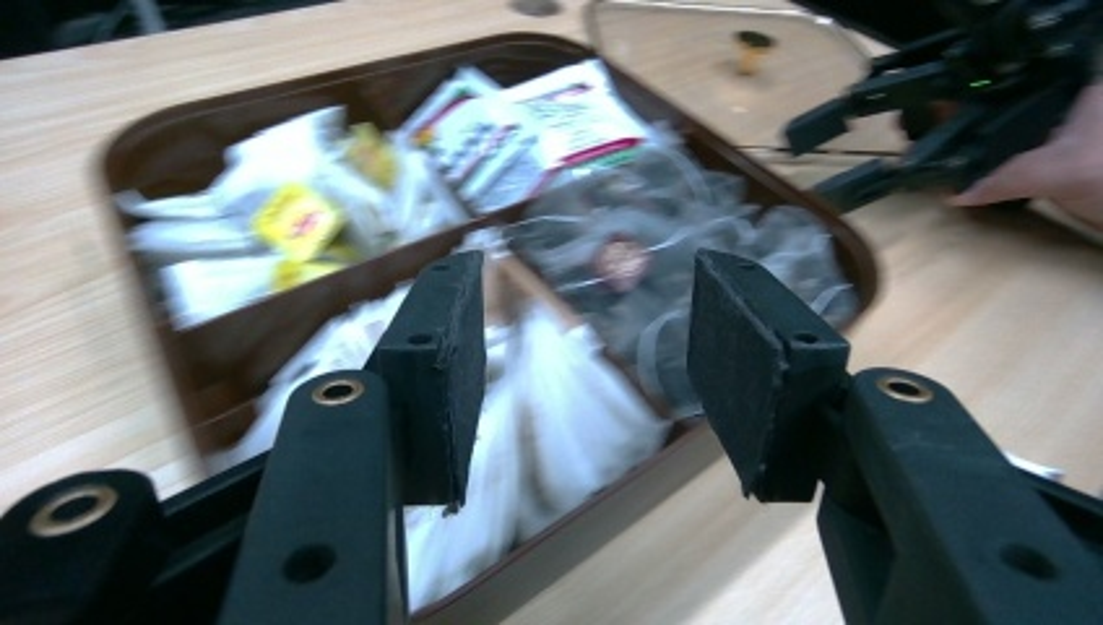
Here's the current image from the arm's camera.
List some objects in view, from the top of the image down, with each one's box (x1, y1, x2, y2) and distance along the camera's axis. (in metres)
- brown divided tray: [104, 34, 877, 622], 0.201 m
- white printed packet: [502, 60, 650, 169], 0.301 m
- white printed packet: [398, 68, 536, 206], 0.289 m
- white printed packet: [211, 107, 343, 219], 0.256 m
- yellow packet: [346, 122, 398, 190], 0.271 m
- white printed packet: [385, 133, 468, 242], 0.252 m
- clear plastic bag: [505, 146, 858, 417], 0.224 m
- white printed packet: [310, 161, 398, 258], 0.235 m
- yellow packet: [252, 182, 346, 260], 0.238 m
- white printed packet: [114, 190, 226, 219], 0.241 m
- white printed packet: [127, 219, 263, 266], 0.214 m
- white printed packet: [159, 255, 281, 328], 0.206 m
- yellow packet: [273, 260, 346, 292], 0.223 m
- white plastic bag: [512, 307, 669, 539], 0.176 m
- white plastic bag: [406, 370, 523, 609], 0.156 m

